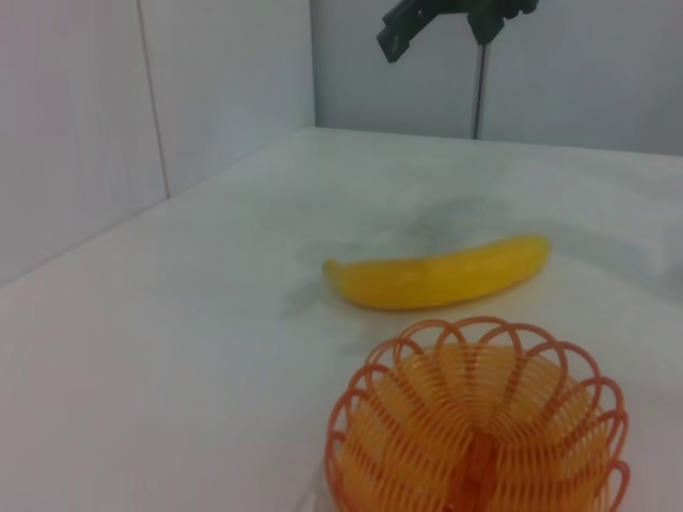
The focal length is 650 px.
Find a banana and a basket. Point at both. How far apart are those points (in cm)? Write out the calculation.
Banana: pixel (440, 273), depth: about 46.9 cm
Basket: pixel (478, 426), depth: about 33.7 cm
Gap across the image: about 7.6 cm
Depth gap = 46.9 - 33.7 = 13.2 cm
Straight-line distance = sqrt(gap across the image^2 + depth gap^2) = sqrt(7.6^2 + 13.2^2) = 15.2 cm
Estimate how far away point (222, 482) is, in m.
0.329
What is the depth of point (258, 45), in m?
0.829
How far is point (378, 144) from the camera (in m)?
0.895
